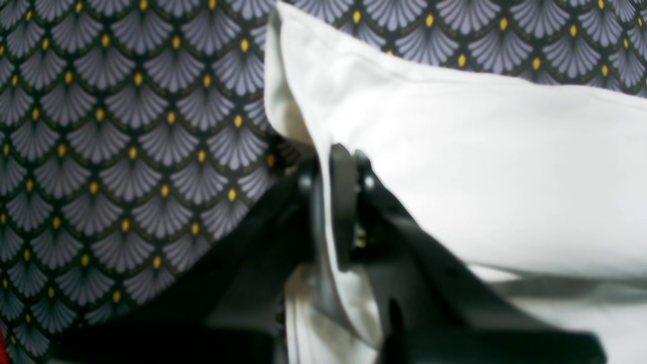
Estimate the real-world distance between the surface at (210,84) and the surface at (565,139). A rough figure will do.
19 centimeters.
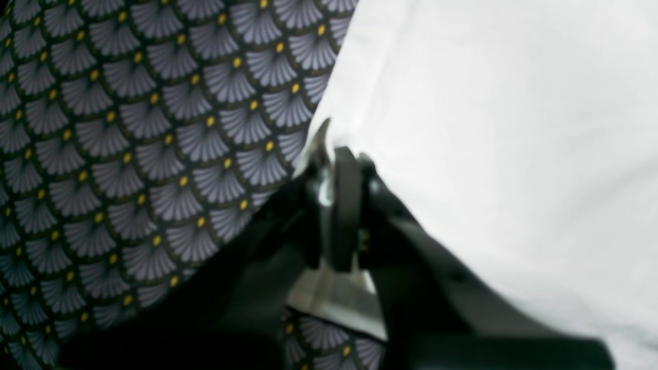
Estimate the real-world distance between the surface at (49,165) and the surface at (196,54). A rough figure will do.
11 centimeters.
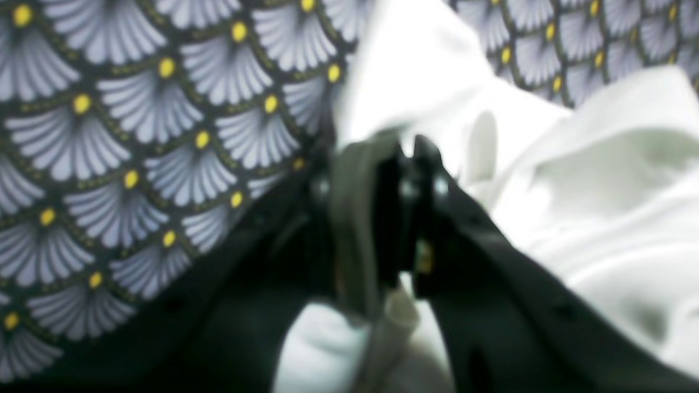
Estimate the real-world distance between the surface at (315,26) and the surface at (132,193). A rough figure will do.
9 centimeters.
